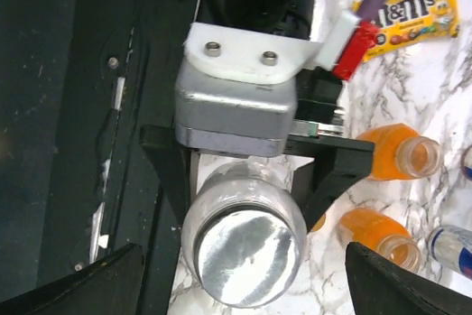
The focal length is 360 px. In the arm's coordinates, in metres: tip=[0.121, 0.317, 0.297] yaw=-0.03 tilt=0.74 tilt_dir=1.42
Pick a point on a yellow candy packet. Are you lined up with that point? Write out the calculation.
Yellow candy packet: at (424, 14)
Where the gripper would land if lowered straight down: (239, 237)
Error right in the picture ≈ 0.224 m
Error up in the picture ≈ 0.194 m
Picture right, in the arm's axes = (cos(yaw), sin(yaw)) = (cos(-0.03), sin(-0.03)) = (1.000, -0.030)
Picture up, in the arm's axes = (-sin(yaw), cos(yaw)) = (0.030, 1.000)
Move = error right × picture right + error up × picture up = 0.224 × (1.000, -0.030) + 0.194 × (0.030, 1.000) = (0.230, 0.187) m
New position = tip + move = (0.121, 0.317) + (0.230, 0.187) = (0.351, 0.504) m
Length of the move = √(0.230² + 0.187²) = 0.296 m
Lined up (within 0.02 m)? 0.296 ≥ 0.02, so no
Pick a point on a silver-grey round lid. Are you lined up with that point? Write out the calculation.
Silver-grey round lid: at (248, 255)
Where the gripper would land if lowered straight down: (239, 237)
Error right in the picture ≈ 0.004 m
Error up in the picture ≈ -0.009 m
Picture right, in the arm's axes = (cos(yaw), sin(yaw)) = (cos(-0.03), sin(-0.03)) = (1.000, -0.030)
Picture up, in the arm's axes = (-sin(yaw), cos(yaw)) = (0.030, 1.000)
Move = error right × picture right + error up × picture up = 0.004 × (1.000, -0.030) + (-0.009) × (0.030, 1.000) = (0.004, -0.009) m
New position = tip + move = (0.121, 0.317) + (0.004, -0.009) = (0.125, 0.308) m
Length of the move = √(0.004² + (-0.009)²) = 0.010 m
Lined up (within 0.02 m)? 0.010 < 0.02, so yes
